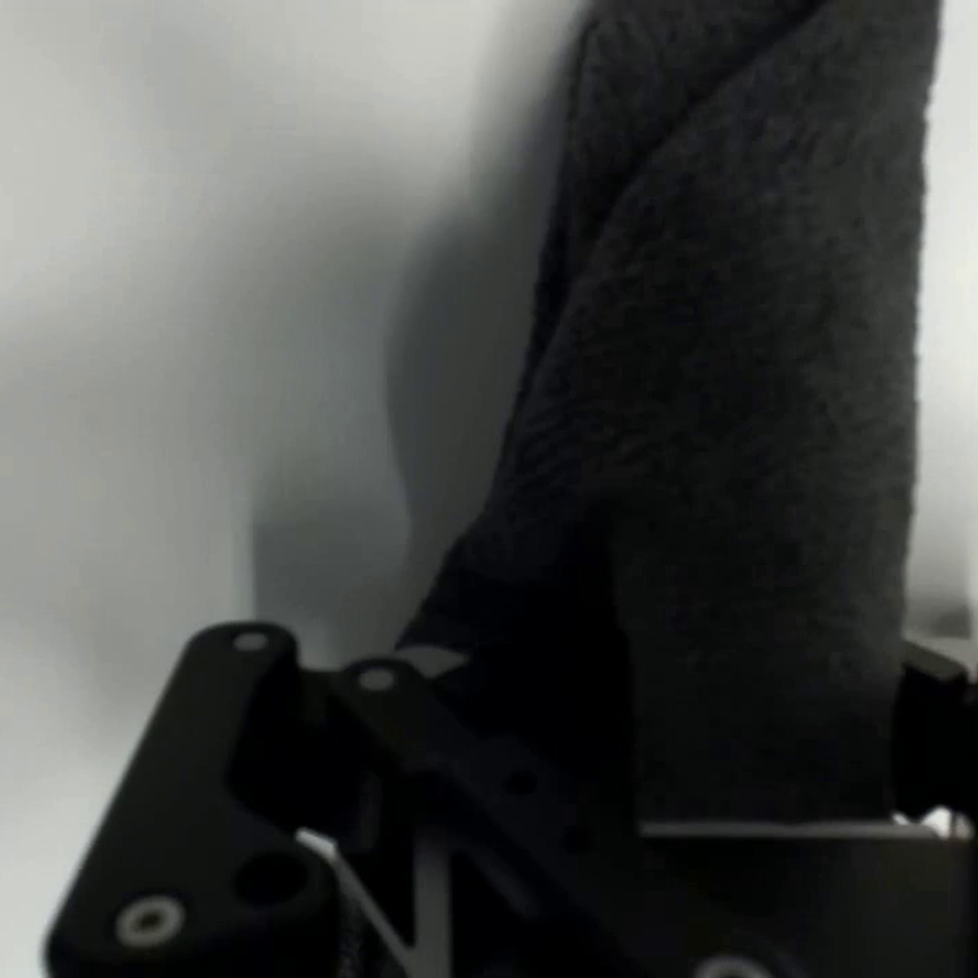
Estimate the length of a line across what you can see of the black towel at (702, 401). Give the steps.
True size: about 5.2 cm
Endpoints: (521, 387), (915, 418)
Apparent size = sqrt((915 - 521)^2 + (418 - 387)^2) = 395 px
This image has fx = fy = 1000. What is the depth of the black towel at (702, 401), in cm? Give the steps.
Distance = focal length * true size / apparent size = 1000 * 5.2 / 395 = 13.2 cm
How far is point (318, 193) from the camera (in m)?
0.155
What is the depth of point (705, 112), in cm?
12.6
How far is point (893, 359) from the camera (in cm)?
12.6
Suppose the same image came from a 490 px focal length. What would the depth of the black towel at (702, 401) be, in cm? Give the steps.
Distance = focal length * true size / apparent size = 490 * 5.2 / 395 = 6.5 cm
